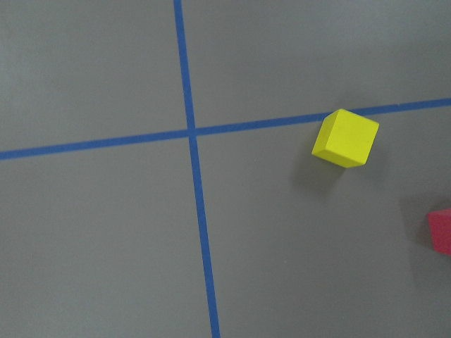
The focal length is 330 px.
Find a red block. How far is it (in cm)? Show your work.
Location: (439, 218)
Opposite edges: (439, 210), (439, 251)
Span in pixels = 251 - 210 = 41 px
Actual span: about 5.1 cm
Distance from the camera = focal length * actual span / span in pixels = 330 * 5.1 / 41 = 41.0 cm
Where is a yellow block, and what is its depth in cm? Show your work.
Location: (347, 135)
Opposite edges: (320, 129), (370, 148)
Span in pixels = sqrt((370 - 320)^2 + (148 - 129)^2) = 53 px
Actual span: about 6.0 cm
Distance from the camera = focal length * actual span / span in pixels = 330 * 6.0 / 53 = 37.4 cm
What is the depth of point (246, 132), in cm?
42.0
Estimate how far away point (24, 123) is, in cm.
41.4
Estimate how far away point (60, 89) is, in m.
0.420
